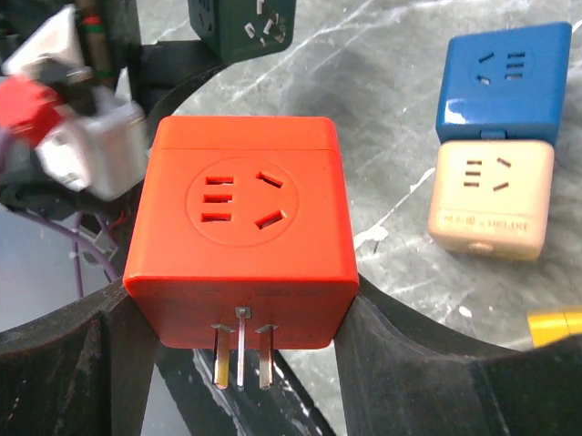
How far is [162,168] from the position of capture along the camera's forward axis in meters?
0.114

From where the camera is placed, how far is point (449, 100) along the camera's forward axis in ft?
0.756

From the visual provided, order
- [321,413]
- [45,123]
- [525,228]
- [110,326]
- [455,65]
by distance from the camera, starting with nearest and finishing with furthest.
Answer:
1. [110,326]
2. [45,123]
3. [525,228]
4. [455,65]
5. [321,413]

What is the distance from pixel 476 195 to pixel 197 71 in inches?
7.25

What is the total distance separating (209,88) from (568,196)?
1.081 feet

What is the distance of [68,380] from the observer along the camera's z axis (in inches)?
2.72

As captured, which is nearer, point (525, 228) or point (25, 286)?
point (525, 228)

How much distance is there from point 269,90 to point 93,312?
1.060 ft

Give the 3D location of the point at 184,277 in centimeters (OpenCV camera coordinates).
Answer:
(-2.6, 1.4, 9.5)

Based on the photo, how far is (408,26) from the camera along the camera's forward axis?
1.037 ft

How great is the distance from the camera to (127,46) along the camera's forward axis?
227mm

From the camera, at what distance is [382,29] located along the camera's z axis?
32.7 centimetres

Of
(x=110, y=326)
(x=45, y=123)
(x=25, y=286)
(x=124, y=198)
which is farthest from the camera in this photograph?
(x=25, y=286)

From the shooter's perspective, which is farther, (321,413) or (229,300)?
(321,413)

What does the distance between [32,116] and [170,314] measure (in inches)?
3.69

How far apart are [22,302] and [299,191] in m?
0.602

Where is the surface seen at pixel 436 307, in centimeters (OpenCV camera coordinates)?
(10.0, 6.2, 28.0)

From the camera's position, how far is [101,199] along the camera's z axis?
0.398 meters

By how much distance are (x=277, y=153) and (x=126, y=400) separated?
0.079 metres

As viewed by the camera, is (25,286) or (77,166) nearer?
(77,166)

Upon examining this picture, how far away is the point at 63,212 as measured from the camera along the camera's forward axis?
0.367 metres

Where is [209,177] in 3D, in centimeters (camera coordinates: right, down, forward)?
(-2.3, -1.2, 11.2)

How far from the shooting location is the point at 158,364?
0.392 metres
